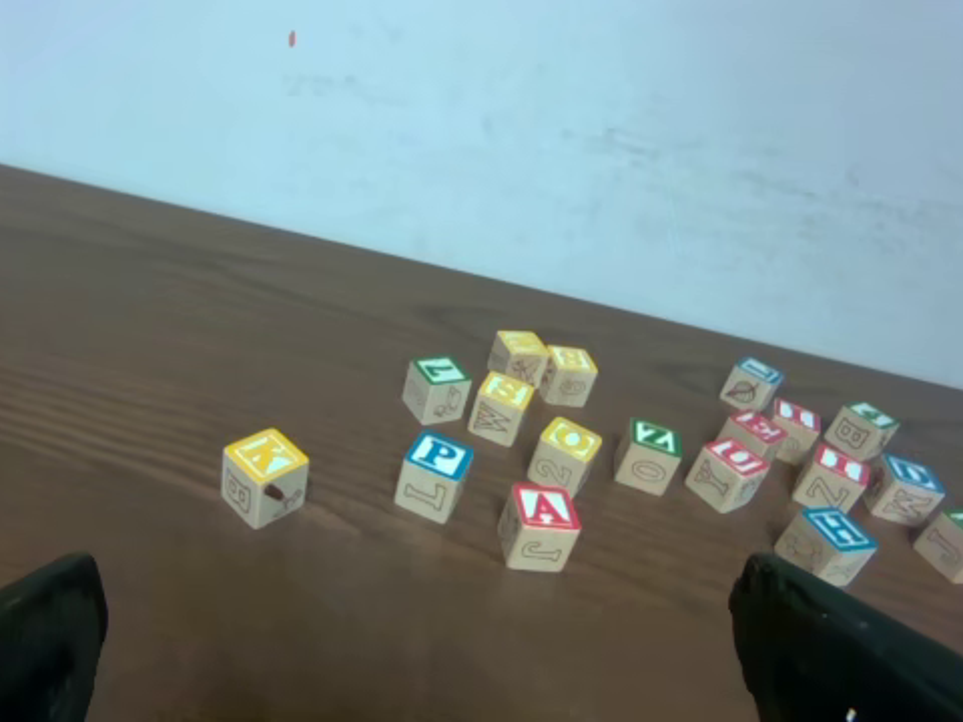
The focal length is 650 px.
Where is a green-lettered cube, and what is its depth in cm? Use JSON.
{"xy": [647, 460], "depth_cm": 37.8}
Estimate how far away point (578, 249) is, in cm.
59.7
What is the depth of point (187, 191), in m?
0.62
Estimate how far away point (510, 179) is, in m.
0.57
